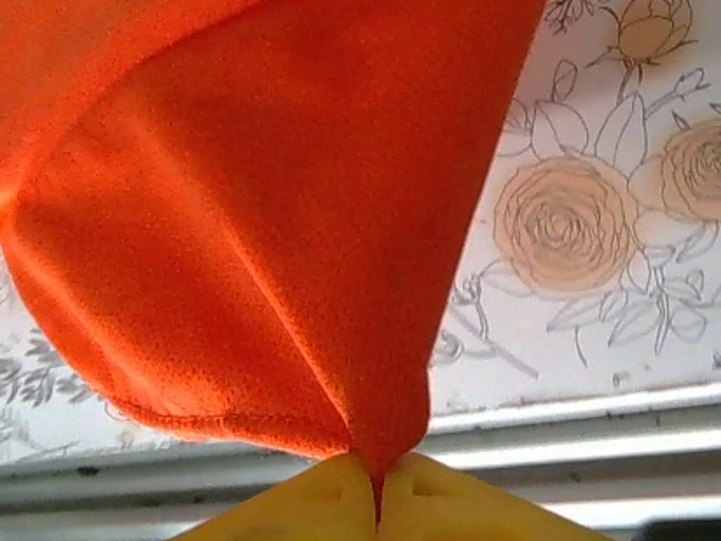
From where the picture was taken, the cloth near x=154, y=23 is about 7.0in away.
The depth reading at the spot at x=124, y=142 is 7.0in.
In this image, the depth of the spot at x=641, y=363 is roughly 7.5in.
